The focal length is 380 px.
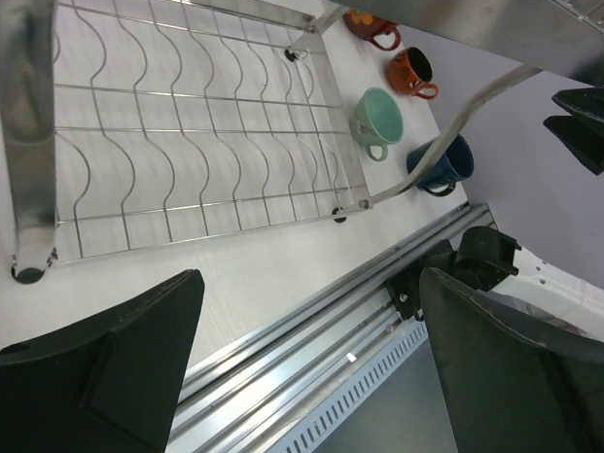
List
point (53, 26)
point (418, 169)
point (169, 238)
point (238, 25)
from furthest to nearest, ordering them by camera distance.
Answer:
point (238, 25) → point (418, 169) → point (169, 238) → point (53, 26)

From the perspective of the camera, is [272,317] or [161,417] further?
[272,317]

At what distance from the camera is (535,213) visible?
77.4cm

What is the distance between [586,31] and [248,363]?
0.400m

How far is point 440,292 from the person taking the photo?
0.125 meters

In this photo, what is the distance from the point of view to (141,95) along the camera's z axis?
16.77 inches

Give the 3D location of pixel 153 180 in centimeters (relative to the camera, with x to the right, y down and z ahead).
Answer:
(-16.1, -5.0, 41.1)

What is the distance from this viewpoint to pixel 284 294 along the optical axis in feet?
1.559

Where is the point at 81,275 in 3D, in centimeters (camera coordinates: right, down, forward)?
(-20.3, 4.5, 34.9)

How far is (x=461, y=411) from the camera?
10.7cm

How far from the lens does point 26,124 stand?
0.550 ft

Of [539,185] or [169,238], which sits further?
[539,185]

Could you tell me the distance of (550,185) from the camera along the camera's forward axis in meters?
0.737

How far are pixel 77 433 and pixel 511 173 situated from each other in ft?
2.851

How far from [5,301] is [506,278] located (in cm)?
56.4

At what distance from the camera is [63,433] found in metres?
0.069

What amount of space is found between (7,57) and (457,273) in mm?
541

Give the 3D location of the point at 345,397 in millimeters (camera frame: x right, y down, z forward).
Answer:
(57, 221, 489)

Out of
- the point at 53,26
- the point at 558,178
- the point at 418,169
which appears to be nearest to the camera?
the point at 53,26

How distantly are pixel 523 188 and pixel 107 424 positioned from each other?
86.2 centimetres

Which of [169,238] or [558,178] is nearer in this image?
[169,238]

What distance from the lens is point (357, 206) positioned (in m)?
0.520
